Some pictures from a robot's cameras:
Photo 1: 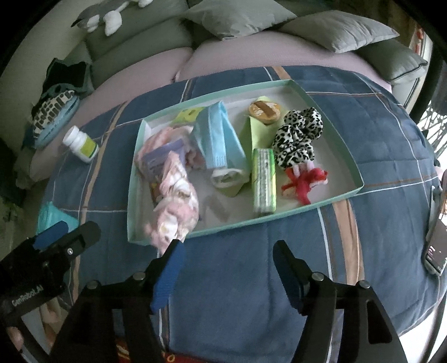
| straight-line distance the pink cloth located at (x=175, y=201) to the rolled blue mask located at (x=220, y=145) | 7.4 centimetres |
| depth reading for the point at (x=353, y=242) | 15.1 centimetres |
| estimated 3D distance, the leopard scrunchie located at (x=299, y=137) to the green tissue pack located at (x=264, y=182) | 9.7 centimetres |
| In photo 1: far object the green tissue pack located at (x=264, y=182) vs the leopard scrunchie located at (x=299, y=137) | the leopard scrunchie |
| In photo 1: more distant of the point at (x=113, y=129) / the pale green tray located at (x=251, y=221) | the point at (x=113, y=129) |
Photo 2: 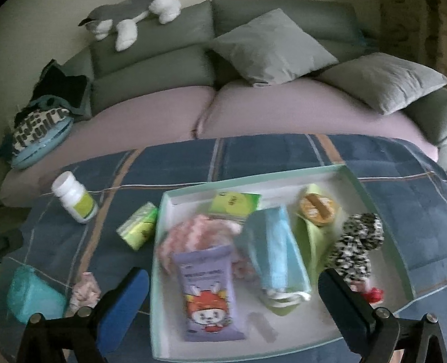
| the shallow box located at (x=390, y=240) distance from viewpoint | 18.2 centimetres |
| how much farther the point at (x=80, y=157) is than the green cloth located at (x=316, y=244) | 37.4 centimetres |
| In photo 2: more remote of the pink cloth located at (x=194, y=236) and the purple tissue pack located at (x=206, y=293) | the pink cloth |
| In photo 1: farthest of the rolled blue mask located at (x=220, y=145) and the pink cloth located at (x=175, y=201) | the rolled blue mask |
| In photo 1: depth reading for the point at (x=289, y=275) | 8.5 centimetres |
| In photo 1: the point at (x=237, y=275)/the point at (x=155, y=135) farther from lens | the point at (x=155, y=135) |
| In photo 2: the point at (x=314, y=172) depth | 29.0 centimetres |
